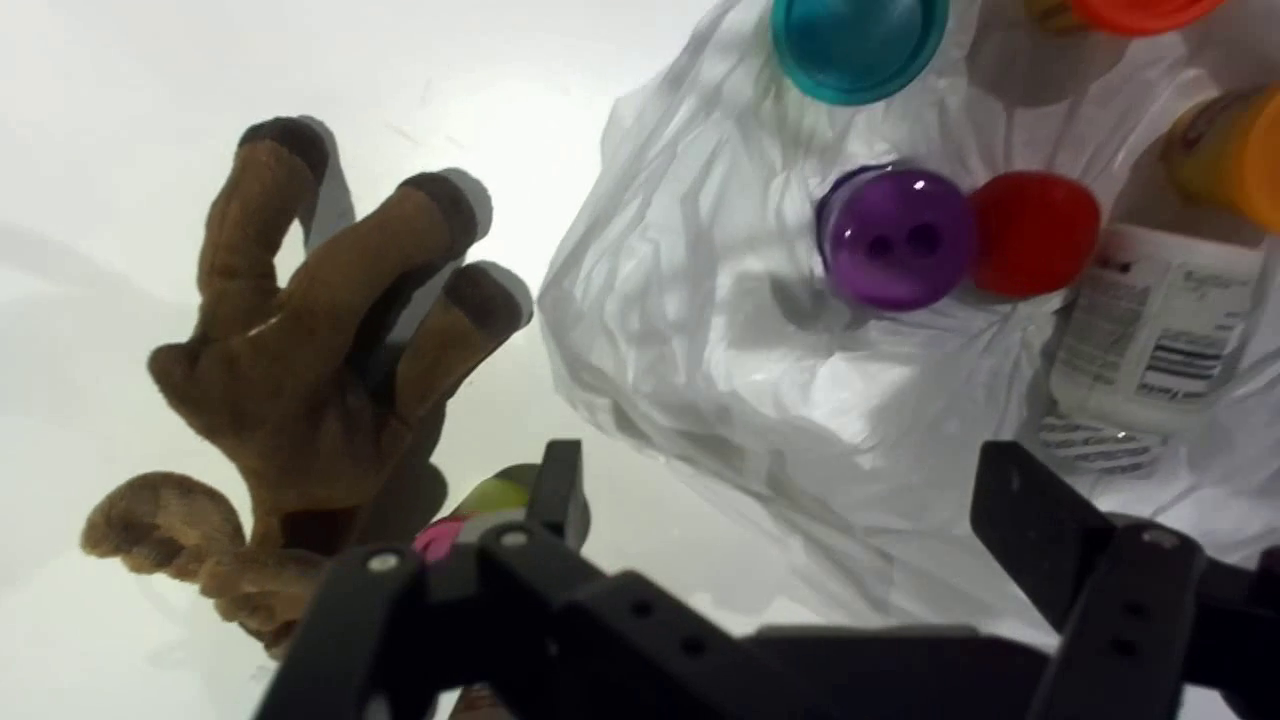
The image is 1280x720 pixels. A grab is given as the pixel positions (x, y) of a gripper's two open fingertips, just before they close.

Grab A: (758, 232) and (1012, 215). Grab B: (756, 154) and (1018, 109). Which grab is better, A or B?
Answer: A

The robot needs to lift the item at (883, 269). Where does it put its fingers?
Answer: [[836, 320], [932, 140]]

